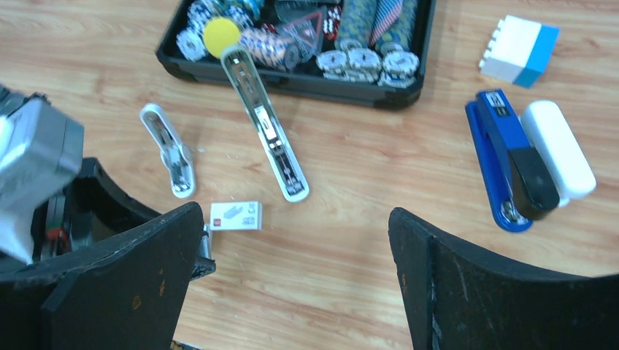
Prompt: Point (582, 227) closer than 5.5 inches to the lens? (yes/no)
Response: no

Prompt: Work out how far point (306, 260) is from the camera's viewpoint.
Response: about 13.1 inches

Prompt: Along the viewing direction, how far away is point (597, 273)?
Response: about 11.5 inches

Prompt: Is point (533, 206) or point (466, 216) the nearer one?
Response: point (533, 206)

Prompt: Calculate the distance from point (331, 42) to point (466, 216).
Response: about 10.4 inches

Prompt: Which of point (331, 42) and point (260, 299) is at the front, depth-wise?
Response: point (260, 299)

